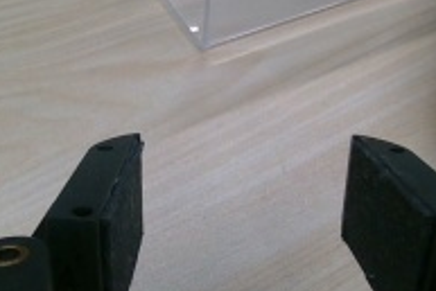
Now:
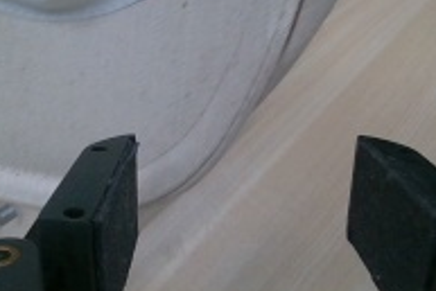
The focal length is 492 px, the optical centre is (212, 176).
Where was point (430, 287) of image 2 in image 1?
on the gripper
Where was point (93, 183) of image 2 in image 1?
on the gripper
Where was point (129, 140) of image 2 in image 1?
on the gripper
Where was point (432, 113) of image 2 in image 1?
out of view
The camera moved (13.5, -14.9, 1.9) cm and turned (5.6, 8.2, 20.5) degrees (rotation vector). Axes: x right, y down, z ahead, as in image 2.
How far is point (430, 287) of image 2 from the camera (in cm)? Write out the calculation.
In image 1: it moves with the camera, so can't triangulate
Depth by eye ≈ 8.0 cm
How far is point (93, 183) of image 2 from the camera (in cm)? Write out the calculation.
In image 1: it moves with the camera, so can't triangulate
Depth by eye ≈ 8.8 cm
